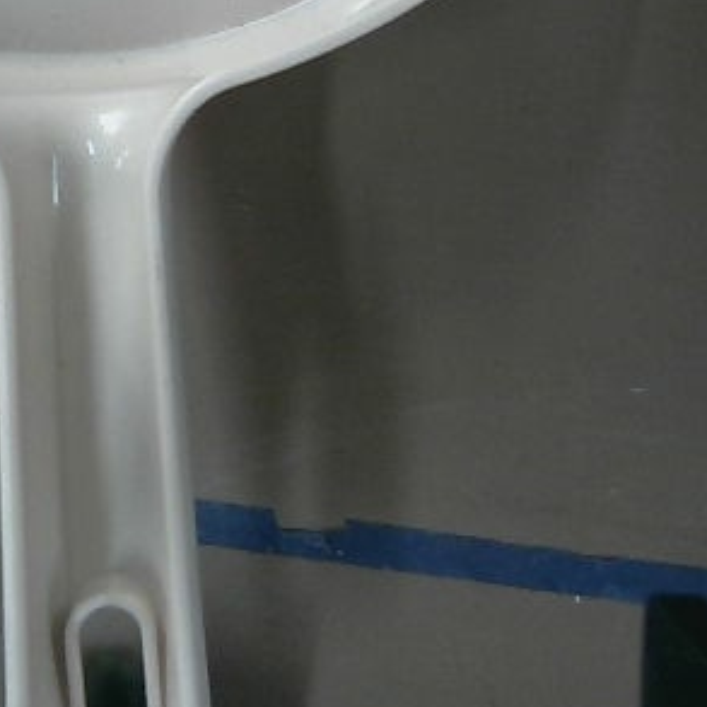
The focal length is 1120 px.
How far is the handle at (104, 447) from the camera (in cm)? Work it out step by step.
Physical size ≈ 2.9 cm
Opposite edges: (0, 453), (183, 444)
Size in the image = √((183 − 0)² + (453 − 444)²) = 183 px
Distance from the camera = focal length × physical size ÷ size in the image = 1120 × 2.9 ÷ 183 = 17.7 cm
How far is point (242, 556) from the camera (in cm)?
25.3
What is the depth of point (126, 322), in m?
0.181
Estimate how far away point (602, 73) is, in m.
0.248
